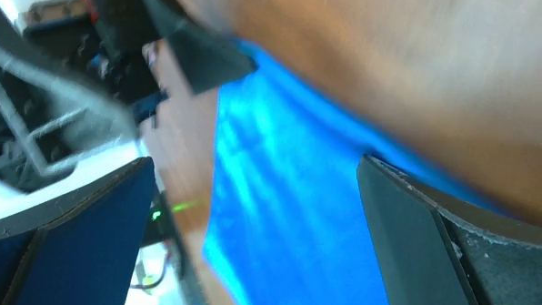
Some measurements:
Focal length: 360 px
### Is the separation between the bright blue satin cloth napkin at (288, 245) and the tool tip below 5 centimeters? Yes or no?
No

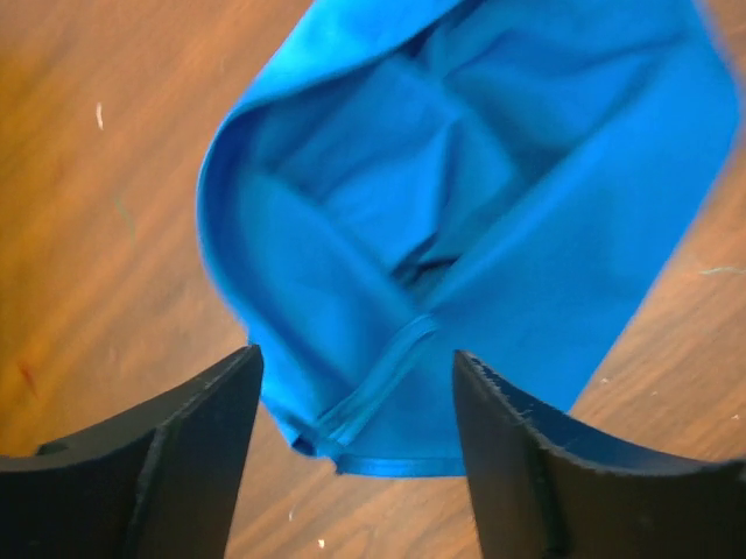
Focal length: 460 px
### Is the separation between the bright blue satin cloth napkin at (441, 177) and the tool tip below 20 centimeters? Yes or no?
Yes

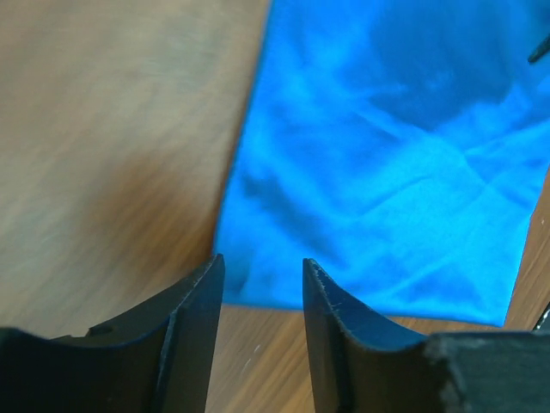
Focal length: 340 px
### Is the separation between the bright blue satin cloth napkin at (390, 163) and the tool tip below 30 centimeters? Yes or no?
Yes

